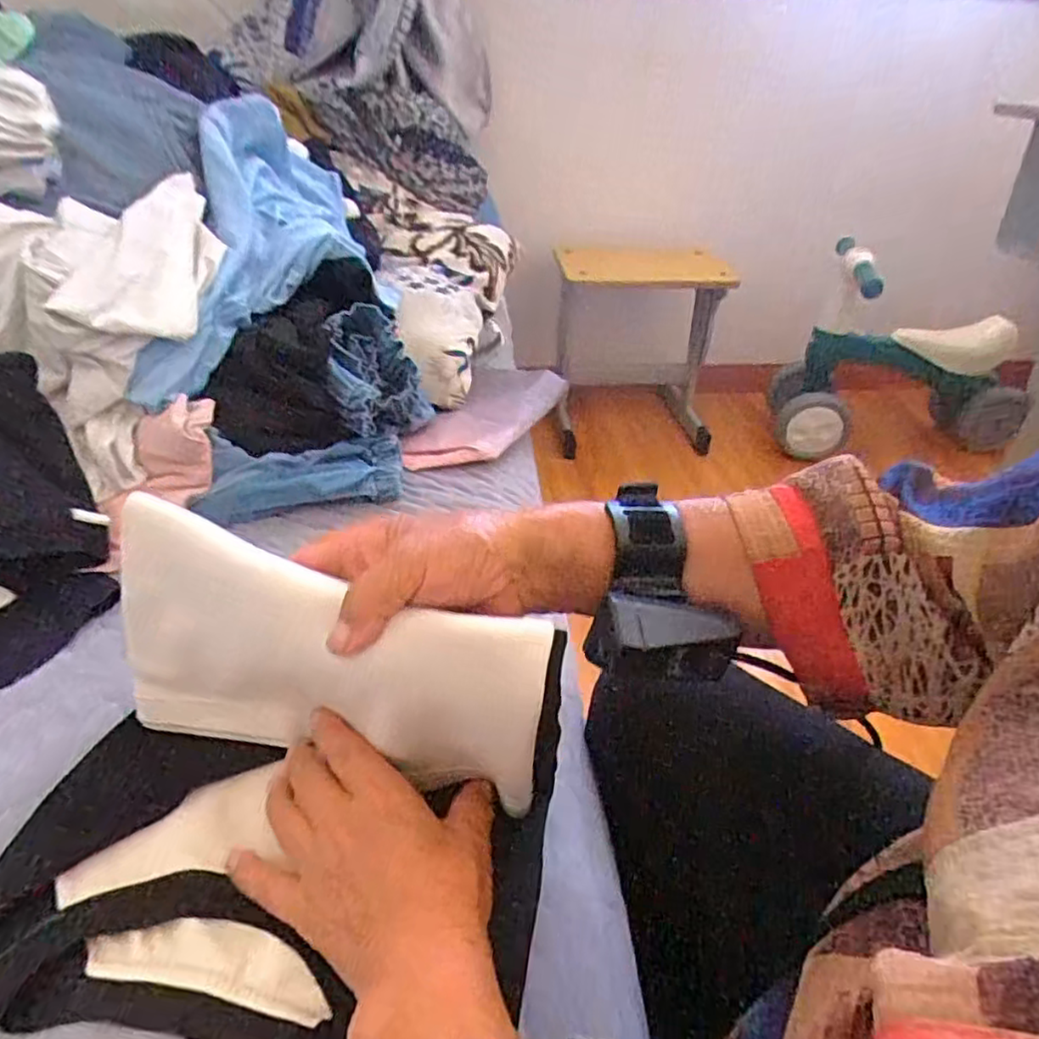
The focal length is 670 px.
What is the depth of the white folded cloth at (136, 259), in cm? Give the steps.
Endpoints: (66, 261), (220, 261)
Actual size: about 12.9 cm
Size in pixels = 220 - 66 = 154 px
Distance = focal length * actual size / size in pixels = 670 * 12.9 / 154 = 56.1 cm
